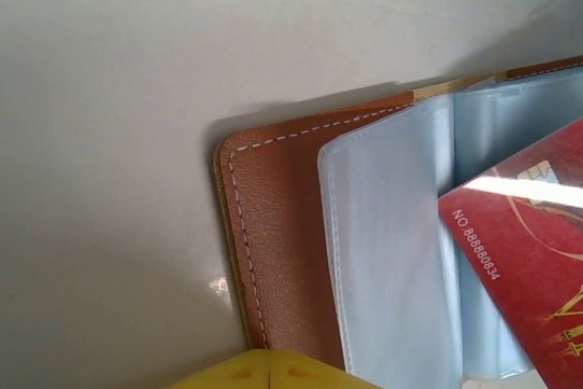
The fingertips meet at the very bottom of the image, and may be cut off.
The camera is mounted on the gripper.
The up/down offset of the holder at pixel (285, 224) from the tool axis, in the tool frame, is 31 millimeters up.
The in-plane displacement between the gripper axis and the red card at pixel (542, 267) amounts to 73 millimeters right and 10 millimeters up.
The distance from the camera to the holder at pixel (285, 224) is 89 millimeters.
